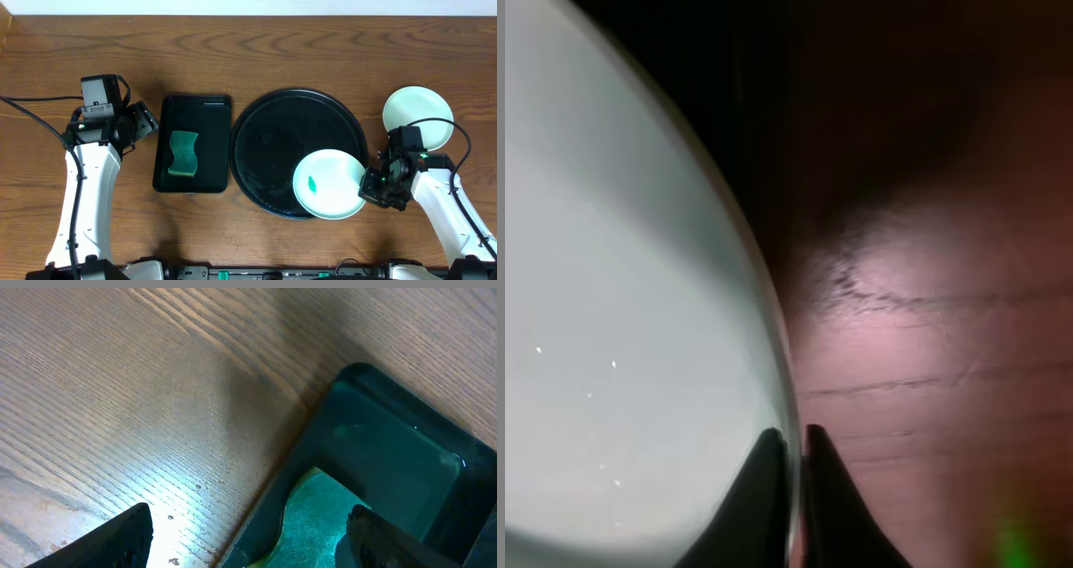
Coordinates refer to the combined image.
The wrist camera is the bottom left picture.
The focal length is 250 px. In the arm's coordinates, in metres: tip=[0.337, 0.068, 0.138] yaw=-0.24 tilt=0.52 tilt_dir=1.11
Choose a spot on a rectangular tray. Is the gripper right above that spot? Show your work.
Rectangular tray: at (388, 450)
Where the gripper would land: (229, 470)
Error right in the picture ~ 0.164 m
Error up in the picture ~ 0.021 m
Picture right, in the arm's axes = (cos(yaw), sin(yaw)) = (cos(-0.24), sin(-0.24)) = (0.971, -0.238)
Picture up, in the arm's axes = (-sin(yaw), cos(yaw)) = (0.238, 0.971)
Move = error right * picture right + error up * picture up = 0.164 * (0.971, -0.238) + 0.021 * (0.238, 0.971) = (0.164, -0.019) m
Goal = tip + move = (0.337, 0.068) + (0.164, -0.019) = (0.501, 0.049) m
Length of the move = sqrt(0.164**2 + (-0.019)**2) = 0.165 m
Lined up (within 0.02 m)? 0.165 >= 0.02, so no
